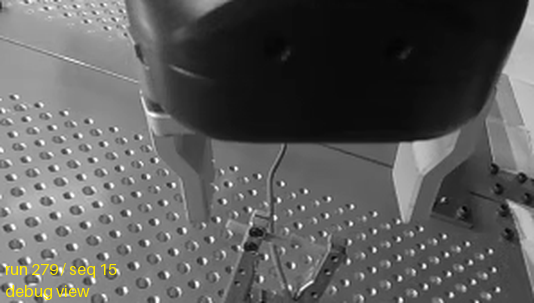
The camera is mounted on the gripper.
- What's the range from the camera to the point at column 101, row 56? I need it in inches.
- 19.8 in
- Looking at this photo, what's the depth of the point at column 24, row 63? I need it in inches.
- 18.3 in
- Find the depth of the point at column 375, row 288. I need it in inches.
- 15.1 in
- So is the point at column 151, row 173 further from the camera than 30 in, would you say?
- no
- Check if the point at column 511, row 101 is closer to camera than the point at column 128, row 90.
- no
